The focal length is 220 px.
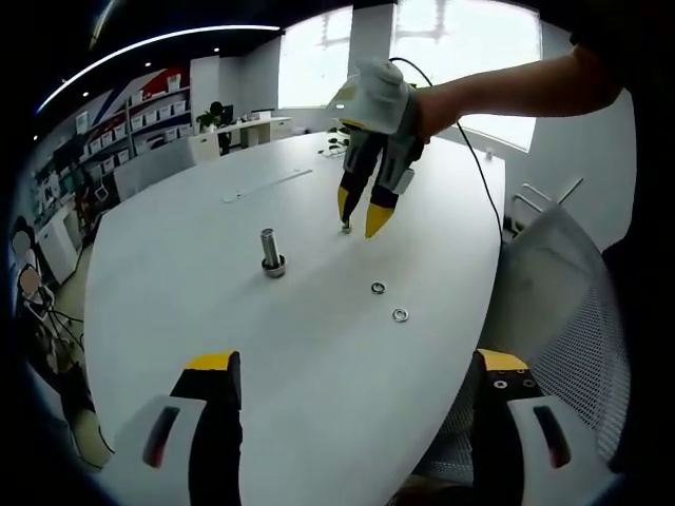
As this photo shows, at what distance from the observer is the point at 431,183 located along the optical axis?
63.5cm

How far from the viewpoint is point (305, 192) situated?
52.6cm

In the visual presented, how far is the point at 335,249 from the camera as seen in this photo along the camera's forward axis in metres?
0.35

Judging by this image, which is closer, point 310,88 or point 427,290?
point 427,290

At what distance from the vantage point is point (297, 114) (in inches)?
117.30

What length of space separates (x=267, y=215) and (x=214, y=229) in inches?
4.53

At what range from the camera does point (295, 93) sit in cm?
280.1

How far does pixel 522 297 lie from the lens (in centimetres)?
25.3

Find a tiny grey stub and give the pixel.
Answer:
[346,225]

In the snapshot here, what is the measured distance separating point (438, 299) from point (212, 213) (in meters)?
0.49

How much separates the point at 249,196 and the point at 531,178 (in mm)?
2458

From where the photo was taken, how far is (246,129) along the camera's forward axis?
2.34 meters

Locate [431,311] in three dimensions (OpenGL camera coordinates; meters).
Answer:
(0.104, -0.067, -0.264)

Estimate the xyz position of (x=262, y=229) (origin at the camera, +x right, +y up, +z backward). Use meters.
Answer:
(-0.162, 0.054, -0.391)

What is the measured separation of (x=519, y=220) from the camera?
1187 mm

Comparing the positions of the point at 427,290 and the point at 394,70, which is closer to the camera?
the point at 394,70

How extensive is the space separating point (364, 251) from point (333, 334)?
0.16 metres

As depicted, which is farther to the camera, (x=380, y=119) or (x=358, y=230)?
(x=358, y=230)
